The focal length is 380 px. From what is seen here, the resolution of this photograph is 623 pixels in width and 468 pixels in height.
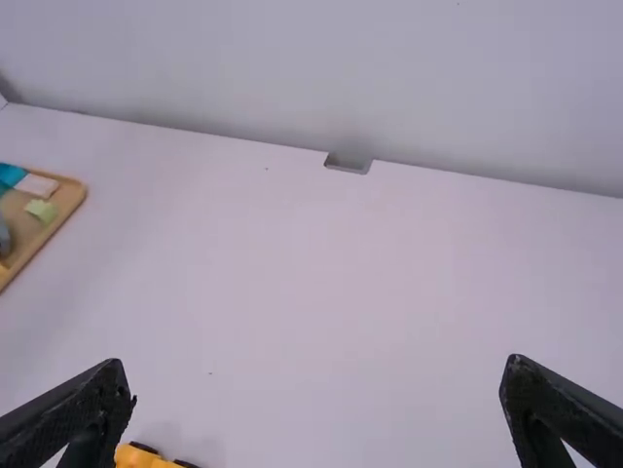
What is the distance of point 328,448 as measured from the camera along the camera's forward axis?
0.331 metres

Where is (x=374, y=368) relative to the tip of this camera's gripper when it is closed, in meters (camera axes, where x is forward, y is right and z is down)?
(0.271, 0.059, 0.089)

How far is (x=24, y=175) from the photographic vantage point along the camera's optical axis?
0.609 meters

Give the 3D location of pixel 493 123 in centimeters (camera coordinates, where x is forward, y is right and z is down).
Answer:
(45.4, 21.6, -13.8)

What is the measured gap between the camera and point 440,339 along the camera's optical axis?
0.373 m

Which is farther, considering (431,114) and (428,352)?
(431,114)

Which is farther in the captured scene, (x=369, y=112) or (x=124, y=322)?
(x=369, y=112)

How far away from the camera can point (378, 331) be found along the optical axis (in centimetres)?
38.8

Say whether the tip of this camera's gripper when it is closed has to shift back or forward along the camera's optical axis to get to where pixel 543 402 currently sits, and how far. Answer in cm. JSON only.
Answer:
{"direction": "back", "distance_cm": 1.8}

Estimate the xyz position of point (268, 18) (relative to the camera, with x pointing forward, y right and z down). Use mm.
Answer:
(458, -54, -266)

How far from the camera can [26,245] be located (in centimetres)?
52.6

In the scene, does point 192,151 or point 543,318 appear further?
point 192,151

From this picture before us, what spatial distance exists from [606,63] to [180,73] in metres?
0.536

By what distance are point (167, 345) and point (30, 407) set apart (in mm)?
368

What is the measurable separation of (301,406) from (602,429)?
32.4 cm

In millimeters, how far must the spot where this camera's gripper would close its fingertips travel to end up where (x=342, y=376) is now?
289

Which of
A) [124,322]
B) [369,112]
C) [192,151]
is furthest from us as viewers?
[192,151]

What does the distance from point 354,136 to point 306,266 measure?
0.217m

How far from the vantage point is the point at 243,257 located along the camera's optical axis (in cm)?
46.5

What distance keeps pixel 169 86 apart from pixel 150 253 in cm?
29.0

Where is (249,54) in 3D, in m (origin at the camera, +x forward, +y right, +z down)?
(0.507, -0.084, -0.246)

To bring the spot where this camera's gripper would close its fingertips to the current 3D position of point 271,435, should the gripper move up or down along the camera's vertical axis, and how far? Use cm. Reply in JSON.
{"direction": "down", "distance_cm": 14.3}

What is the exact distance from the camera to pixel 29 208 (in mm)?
531

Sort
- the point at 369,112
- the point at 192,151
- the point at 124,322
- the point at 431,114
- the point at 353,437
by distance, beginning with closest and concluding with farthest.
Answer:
the point at 353,437 → the point at 124,322 → the point at 431,114 → the point at 369,112 → the point at 192,151

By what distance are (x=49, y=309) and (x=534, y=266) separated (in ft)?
1.853

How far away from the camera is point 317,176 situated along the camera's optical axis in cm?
52.9

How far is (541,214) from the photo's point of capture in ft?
1.447
